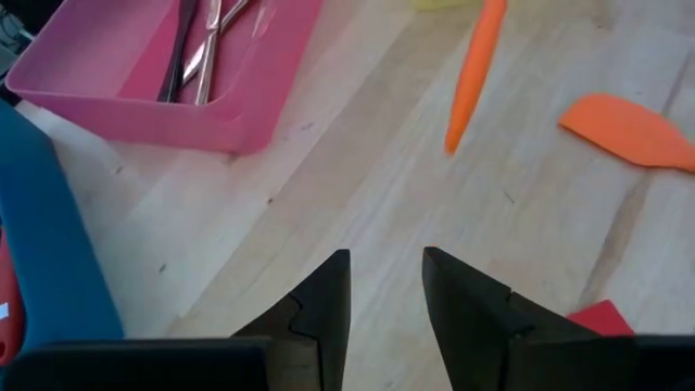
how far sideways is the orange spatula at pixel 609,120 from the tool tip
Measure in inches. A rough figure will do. Roughly 6 inches to the right.
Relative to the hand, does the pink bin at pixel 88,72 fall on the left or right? I'm going with left.
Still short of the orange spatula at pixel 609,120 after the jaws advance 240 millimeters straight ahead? Nope.
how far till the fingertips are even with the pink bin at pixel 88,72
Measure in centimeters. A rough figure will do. Something like 22 centimeters.
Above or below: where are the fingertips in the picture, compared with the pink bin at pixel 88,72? In the picture, the fingertips are below the pink bin at pixel 88,72.
